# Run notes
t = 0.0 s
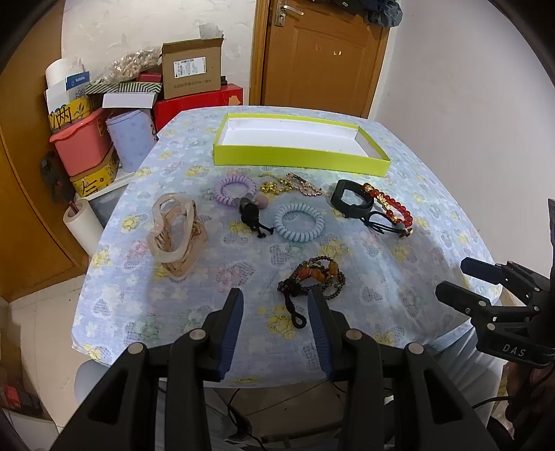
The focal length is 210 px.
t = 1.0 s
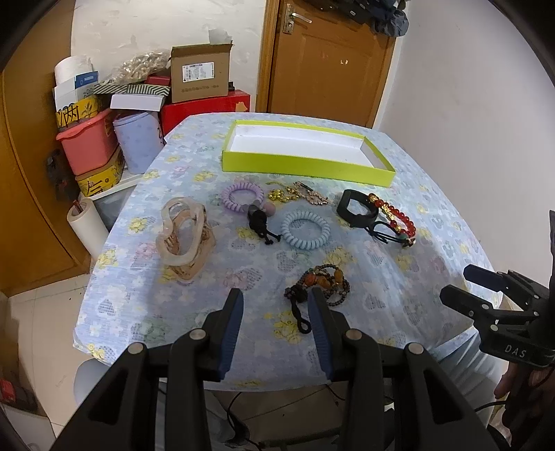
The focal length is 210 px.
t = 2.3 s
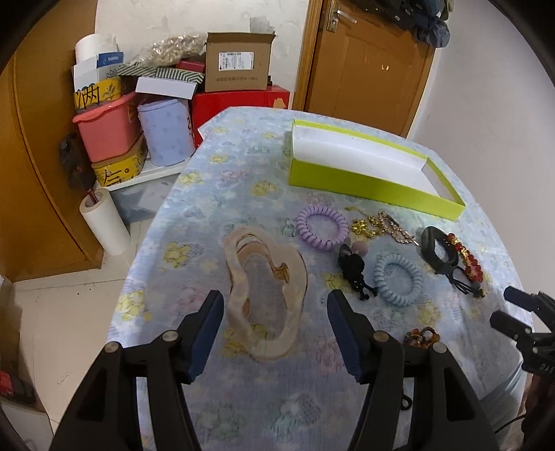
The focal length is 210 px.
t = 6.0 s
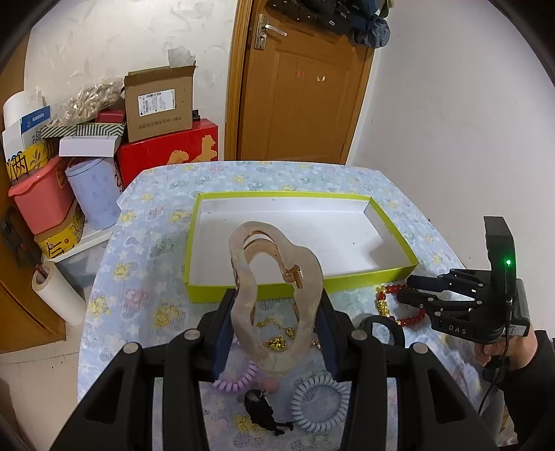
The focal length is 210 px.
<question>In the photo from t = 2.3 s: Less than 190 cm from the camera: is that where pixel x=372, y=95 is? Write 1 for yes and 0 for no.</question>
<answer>1</answer>
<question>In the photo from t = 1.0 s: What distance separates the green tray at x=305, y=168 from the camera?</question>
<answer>29.7 cm, roughly.</answer>
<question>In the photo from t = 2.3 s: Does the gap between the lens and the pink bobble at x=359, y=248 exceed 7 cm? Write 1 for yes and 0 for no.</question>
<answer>1</answer>
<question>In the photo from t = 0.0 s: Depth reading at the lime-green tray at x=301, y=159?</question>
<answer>That's 28.8 cm.</answer>
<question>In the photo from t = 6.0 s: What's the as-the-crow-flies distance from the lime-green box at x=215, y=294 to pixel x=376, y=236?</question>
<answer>approx 25.2 cm</answer>
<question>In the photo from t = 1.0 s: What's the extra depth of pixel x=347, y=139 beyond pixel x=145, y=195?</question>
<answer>by 15.5 cm</answer>
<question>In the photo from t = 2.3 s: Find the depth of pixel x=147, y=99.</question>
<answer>I'd say 53.6 cm.</answer>
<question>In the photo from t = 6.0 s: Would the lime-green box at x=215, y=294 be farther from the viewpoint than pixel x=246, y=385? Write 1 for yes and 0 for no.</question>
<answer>1</answer>
